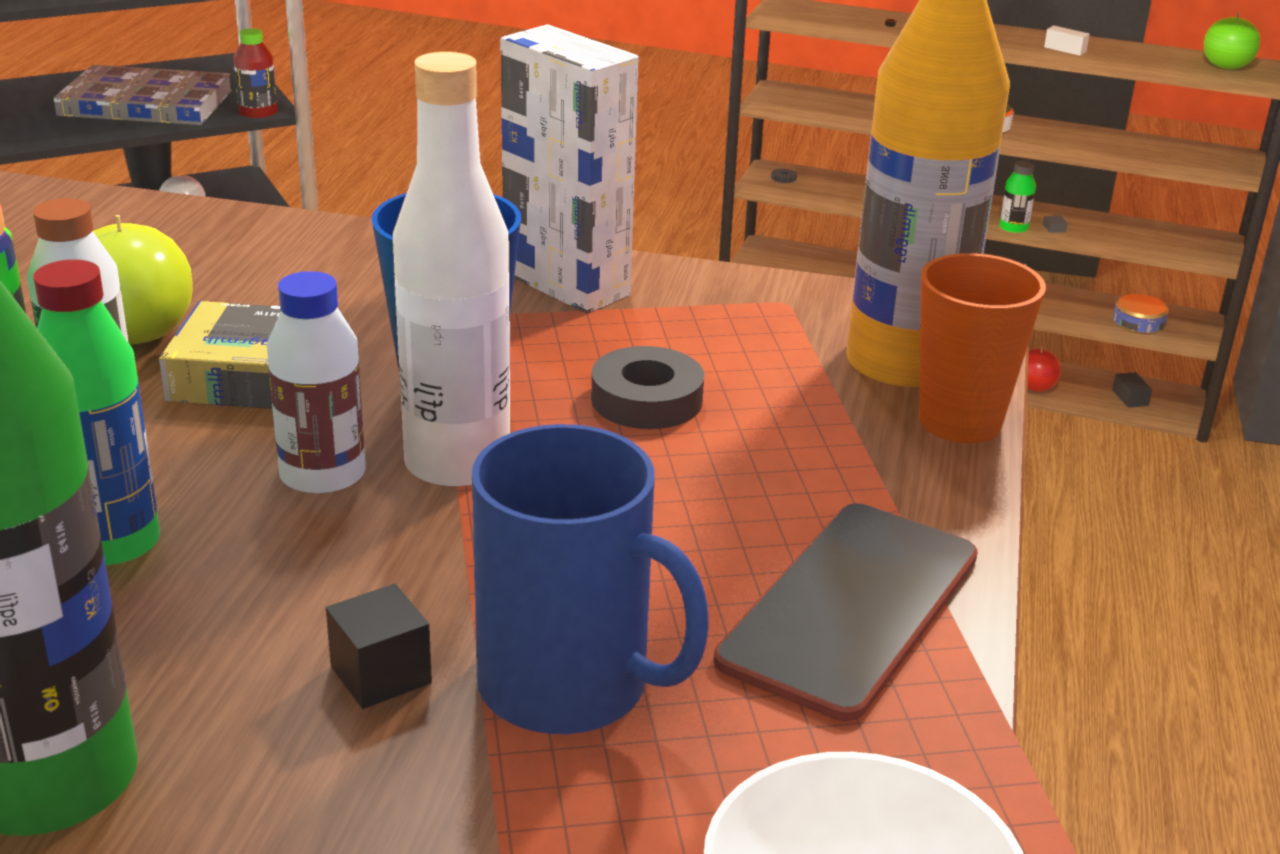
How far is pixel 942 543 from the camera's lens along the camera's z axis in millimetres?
844

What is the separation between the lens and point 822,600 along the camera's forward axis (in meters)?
0.798

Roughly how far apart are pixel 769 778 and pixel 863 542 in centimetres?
21.1

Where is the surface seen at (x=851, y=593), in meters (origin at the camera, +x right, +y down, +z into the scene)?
(0.106, 0.083, 0.804)

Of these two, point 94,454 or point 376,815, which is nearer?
point 376,815

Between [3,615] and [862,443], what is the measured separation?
504 millimetres

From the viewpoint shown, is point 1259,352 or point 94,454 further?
point 1259,352

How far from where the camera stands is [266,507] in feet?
2.842

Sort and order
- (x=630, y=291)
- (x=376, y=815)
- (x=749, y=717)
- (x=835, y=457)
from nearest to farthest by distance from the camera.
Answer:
(x=376, y=815)
(x=749, y=717)
(x=835, y=457)
(x=630, y=291)

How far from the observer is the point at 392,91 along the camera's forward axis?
396.2cm

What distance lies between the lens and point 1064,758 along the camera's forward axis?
2.003 metres

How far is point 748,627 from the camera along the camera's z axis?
778 mm

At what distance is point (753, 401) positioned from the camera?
97.9cm

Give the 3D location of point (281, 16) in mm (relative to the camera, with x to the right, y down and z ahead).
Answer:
(-988, -1132, 4440)

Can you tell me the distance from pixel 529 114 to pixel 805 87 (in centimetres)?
180.5

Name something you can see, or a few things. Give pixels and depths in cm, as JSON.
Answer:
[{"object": "cup", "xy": [973, 342], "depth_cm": 90.4}, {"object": "mug", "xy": [571, 579], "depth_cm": 67.7}]

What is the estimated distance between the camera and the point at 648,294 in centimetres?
109.9

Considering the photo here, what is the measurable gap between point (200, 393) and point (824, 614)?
15.80 inches
